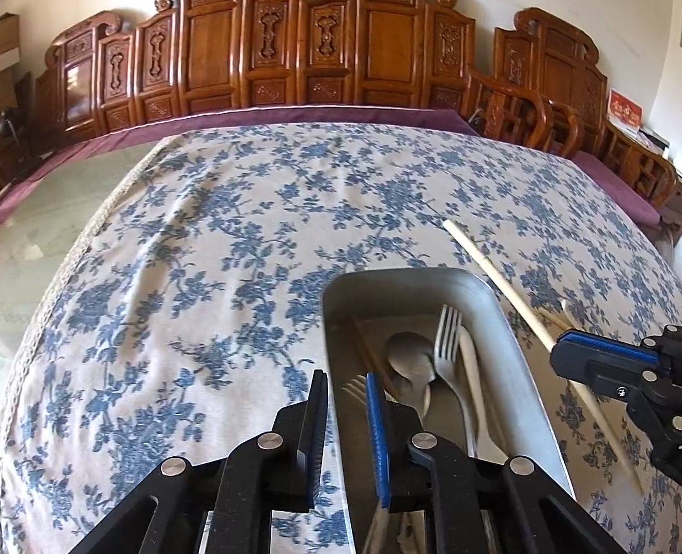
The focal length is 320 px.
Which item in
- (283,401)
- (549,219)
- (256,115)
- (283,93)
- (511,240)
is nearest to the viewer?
(283,401)

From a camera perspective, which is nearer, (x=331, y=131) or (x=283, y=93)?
(x=331, y=131)

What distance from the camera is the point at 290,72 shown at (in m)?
1.037

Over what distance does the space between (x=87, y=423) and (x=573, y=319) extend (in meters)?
0.450

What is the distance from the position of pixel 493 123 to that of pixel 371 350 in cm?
103.1

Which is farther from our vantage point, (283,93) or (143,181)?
(283,93)

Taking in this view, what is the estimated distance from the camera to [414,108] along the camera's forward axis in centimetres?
111.3

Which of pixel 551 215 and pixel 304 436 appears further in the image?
pixel 551 215

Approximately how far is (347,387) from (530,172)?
21.89 inches

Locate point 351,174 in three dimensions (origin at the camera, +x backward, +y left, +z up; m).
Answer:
(-0.427, -0.014, 0.143)

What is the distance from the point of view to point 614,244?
1.240 feet

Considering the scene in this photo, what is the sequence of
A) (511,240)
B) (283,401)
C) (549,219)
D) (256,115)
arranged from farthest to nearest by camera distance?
(256,115)
(549,219)
(511,240)
(283,401)

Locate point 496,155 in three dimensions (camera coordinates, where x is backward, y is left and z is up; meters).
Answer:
(-0.554, -0.310, 0.251)

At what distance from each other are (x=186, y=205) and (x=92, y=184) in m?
0.295

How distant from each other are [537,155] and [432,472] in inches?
30.55

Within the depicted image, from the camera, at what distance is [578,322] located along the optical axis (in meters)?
0.259

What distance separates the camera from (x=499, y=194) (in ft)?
1.407

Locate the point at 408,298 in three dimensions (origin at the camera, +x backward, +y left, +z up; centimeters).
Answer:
(-23.7, -5.1, -1.6)

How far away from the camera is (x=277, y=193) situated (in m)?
0.386

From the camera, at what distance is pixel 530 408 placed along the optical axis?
0.512 feet

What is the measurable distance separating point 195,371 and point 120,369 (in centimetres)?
7.2

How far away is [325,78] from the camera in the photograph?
1059 mm

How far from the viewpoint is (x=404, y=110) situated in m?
1.070
